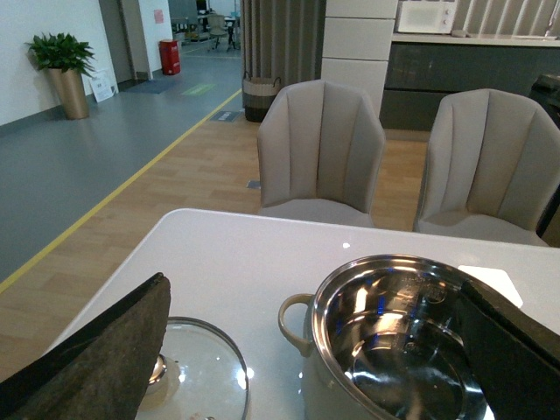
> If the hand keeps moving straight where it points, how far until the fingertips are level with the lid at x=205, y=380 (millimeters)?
Approx. 217 mm
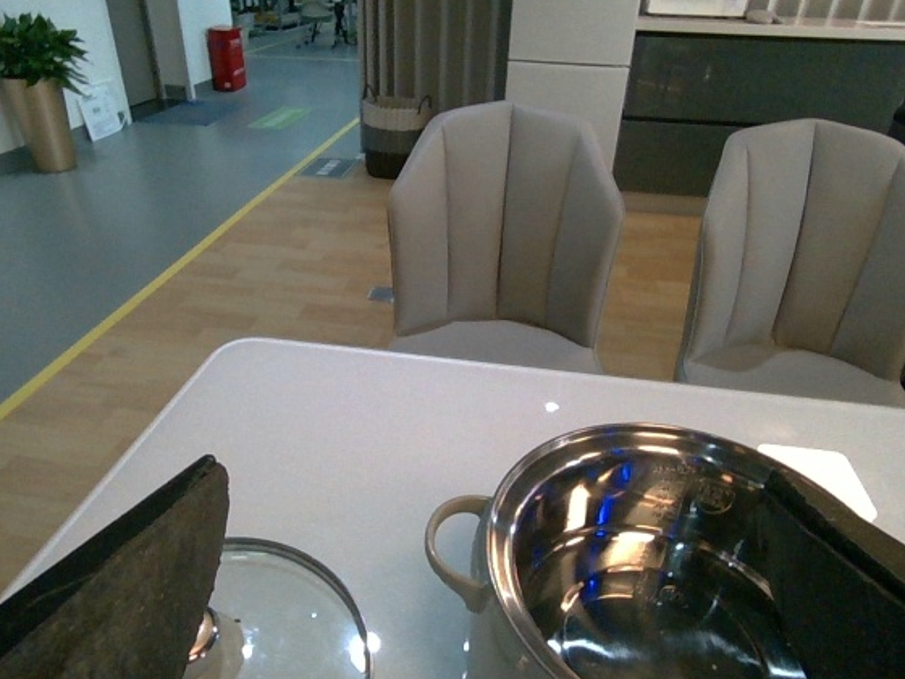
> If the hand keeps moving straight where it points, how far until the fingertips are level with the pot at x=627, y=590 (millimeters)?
Approx. 234 mm
